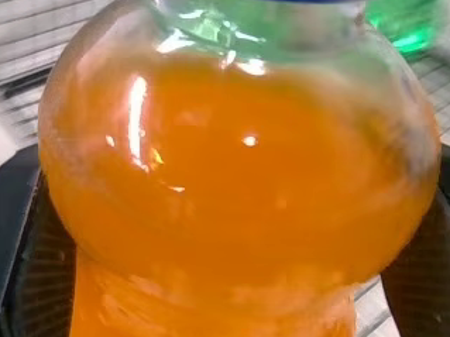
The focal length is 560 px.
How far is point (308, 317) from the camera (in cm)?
7.5
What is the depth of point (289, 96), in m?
0.064
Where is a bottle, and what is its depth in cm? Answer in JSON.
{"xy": [240, 138], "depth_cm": 6.3}
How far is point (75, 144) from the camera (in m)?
0.068
